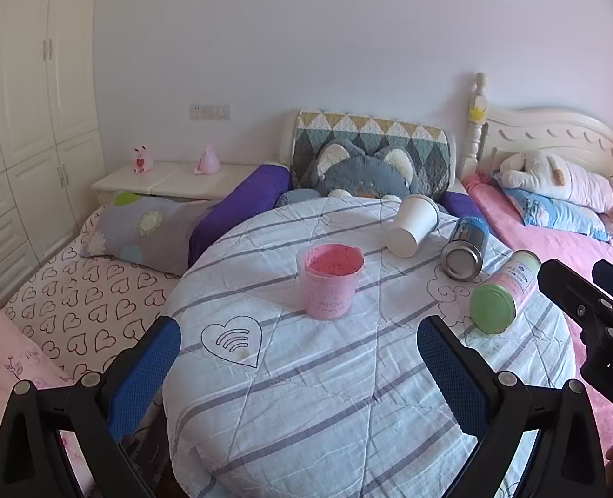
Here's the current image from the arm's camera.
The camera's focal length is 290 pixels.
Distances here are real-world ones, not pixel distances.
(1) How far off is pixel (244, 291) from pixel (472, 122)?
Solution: Approx. 49.8 in.
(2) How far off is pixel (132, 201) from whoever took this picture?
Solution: Approx. 43.9 in.
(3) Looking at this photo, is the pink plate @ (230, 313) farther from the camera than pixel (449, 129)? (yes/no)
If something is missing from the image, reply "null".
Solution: null
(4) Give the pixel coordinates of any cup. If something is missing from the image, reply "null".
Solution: (412, 224)
